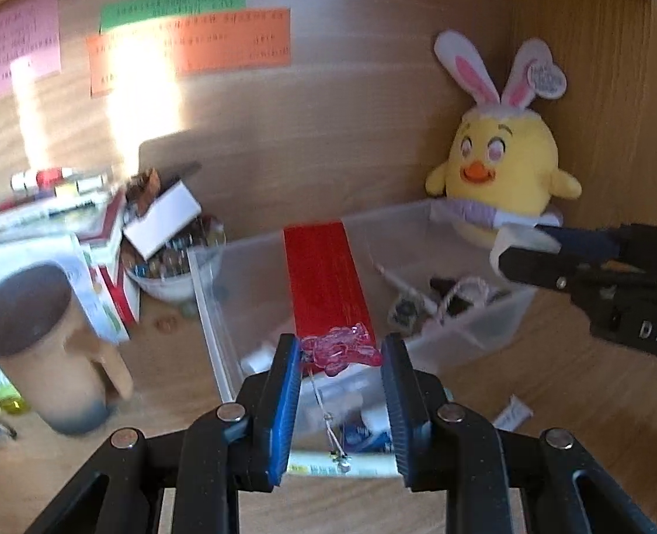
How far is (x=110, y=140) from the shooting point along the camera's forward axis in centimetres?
30.3

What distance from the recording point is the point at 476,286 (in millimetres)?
296

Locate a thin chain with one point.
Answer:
[329, 420]

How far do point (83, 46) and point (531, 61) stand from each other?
50.7 centimetres

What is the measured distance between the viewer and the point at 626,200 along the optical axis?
1.000 feet

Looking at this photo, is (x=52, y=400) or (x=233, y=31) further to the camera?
(x=233, y=31)

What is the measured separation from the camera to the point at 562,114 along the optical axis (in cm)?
35.5

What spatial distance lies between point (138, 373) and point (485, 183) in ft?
1.322

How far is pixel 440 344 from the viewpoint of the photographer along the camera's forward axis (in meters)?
0.232

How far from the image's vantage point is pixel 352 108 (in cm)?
38.8

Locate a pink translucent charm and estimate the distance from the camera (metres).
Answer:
(340, 347), 0.130 metres

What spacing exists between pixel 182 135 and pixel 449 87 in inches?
13.25

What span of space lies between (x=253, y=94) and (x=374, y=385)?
30.0 centimetres

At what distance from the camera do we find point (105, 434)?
0.224 metres

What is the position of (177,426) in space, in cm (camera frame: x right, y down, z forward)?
(-11.7, 12.3, 24.0)

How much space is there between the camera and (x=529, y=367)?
0.279m

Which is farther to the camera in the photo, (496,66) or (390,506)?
(496,66)

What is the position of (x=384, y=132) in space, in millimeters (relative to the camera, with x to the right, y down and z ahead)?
(69, -166, 421)

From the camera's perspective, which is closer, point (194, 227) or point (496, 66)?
point (194, 227)
